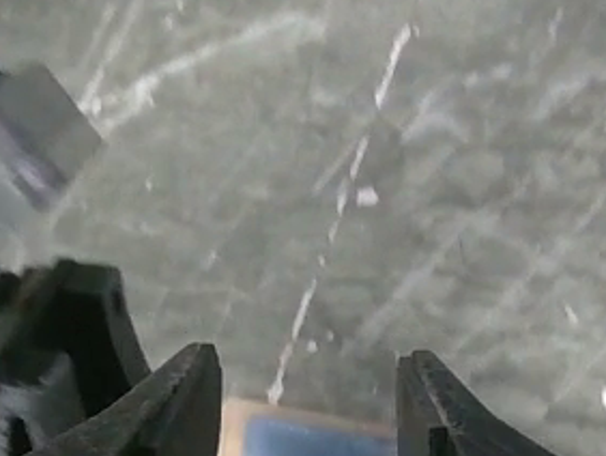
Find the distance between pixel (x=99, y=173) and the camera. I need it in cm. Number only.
38.4
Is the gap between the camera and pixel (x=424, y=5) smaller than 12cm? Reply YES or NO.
NO
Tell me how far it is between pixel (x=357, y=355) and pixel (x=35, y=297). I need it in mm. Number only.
136
